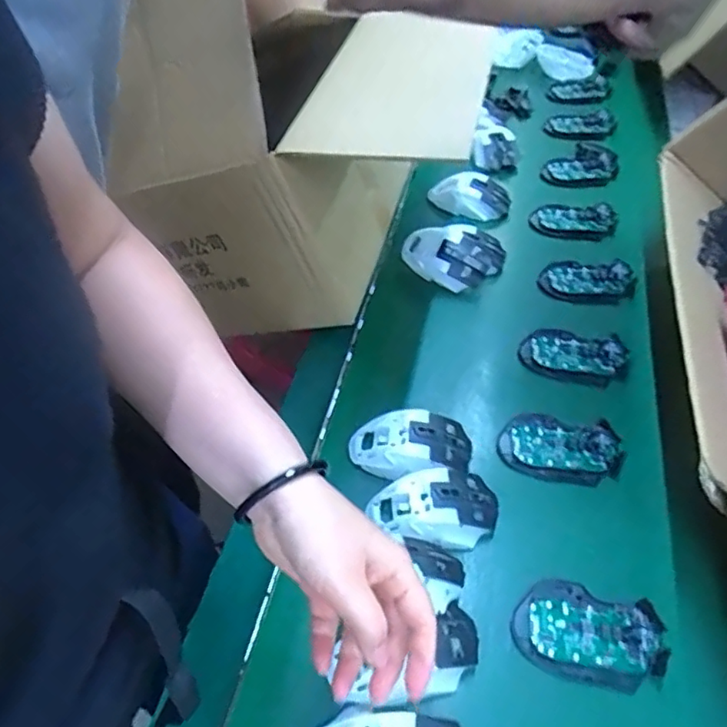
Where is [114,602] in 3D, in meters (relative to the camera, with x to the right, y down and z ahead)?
(-0.135, 0.130, 0.323)

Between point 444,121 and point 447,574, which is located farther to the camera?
point 444,121

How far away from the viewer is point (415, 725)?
41.4 centimetres

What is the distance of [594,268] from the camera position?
0.761 m

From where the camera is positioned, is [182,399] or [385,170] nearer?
[182,399]

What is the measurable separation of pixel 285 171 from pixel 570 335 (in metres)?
0.369

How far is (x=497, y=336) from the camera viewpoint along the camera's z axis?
0.698m

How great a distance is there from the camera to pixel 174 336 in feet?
1.171

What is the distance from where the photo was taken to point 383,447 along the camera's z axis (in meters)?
0.569

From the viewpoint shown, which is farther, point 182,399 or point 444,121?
point 444,121

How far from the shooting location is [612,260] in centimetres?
76.4

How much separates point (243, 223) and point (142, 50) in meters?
0.187

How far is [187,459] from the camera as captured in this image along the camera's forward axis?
1.195ft

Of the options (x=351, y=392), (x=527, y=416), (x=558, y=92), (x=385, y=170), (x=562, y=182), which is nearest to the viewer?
(x=527, y=416)

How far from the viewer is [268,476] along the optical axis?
335 mm

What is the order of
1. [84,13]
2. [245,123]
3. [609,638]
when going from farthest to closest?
1. [245,123]
2. [609,638]
3. [84,13]

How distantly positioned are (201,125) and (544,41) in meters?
0.902

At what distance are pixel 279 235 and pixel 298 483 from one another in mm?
343

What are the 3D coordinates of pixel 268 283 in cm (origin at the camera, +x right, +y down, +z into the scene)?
(-10.5, -8.9, 66.1)

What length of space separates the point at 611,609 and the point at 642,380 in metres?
0.272

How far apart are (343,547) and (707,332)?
1.607 feet

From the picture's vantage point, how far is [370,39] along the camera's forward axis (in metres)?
0.783

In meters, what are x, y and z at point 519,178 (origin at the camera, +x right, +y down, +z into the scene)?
(0.247, -0.292, 0.939)
